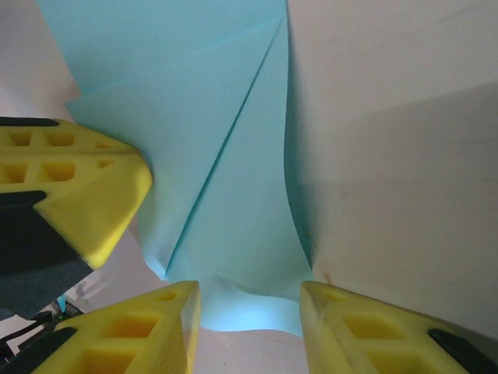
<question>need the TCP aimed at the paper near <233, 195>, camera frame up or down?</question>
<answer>Up.</answer>
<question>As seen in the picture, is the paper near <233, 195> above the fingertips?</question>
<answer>Yes.</answer>
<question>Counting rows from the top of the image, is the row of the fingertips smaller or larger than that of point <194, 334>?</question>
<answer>Smaller.</answer>
